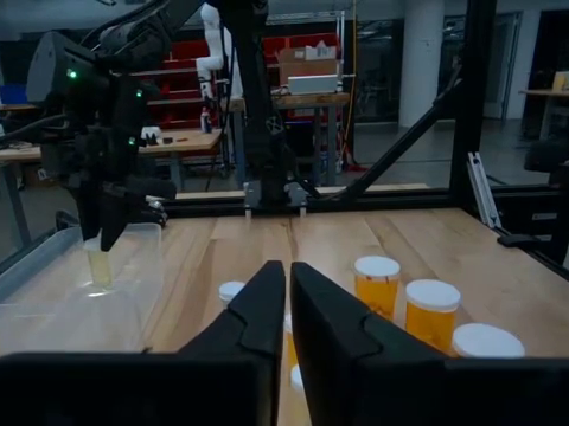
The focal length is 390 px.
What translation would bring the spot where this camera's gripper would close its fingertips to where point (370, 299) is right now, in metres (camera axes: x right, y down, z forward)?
(0.087, 0.071, 0.298)

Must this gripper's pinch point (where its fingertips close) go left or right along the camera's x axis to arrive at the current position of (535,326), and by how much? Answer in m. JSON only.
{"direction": "right", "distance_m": 0.264}

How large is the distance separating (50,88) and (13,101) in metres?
3.799

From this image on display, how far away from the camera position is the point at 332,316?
7.3 cm

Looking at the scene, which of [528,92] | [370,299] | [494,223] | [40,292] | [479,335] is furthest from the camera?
[528,92]

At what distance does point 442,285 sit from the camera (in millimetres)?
370

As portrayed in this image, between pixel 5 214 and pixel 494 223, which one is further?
pixel 5 214

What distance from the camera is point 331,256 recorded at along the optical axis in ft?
1.972

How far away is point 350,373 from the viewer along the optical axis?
61mm

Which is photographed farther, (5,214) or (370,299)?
(5,214)

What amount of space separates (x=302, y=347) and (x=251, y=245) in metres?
0.561

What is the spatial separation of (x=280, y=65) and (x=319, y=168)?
775mm

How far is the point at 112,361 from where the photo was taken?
3.4 cm

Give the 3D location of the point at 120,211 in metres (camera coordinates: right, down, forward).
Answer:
(-0.196, -0.002, 0.444)

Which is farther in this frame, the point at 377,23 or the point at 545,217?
the point at 377,23

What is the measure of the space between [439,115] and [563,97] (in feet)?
15.435

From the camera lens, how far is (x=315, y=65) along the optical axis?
2627 millimetres

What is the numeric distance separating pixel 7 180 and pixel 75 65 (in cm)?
275.8

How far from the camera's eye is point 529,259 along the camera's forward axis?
0.575 meters

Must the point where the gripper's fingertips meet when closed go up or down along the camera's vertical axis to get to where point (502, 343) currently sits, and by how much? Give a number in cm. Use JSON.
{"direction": "down", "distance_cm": 7.5}

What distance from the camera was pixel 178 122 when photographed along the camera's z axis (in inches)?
149.32

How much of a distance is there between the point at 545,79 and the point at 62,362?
19.987 ft

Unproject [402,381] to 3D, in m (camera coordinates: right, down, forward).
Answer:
(0.014, 0.020, 0.045)

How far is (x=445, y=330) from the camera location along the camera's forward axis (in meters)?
0.356

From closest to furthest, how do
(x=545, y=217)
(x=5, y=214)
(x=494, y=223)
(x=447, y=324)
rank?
(x=447, y=324) → (x=494, y=223) → (x=545, y=217) → (x=5, y=214)

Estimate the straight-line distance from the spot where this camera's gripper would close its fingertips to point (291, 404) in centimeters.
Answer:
25.0

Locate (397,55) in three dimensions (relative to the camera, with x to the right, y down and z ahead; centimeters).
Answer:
(133.4, -188.0, 465.8)
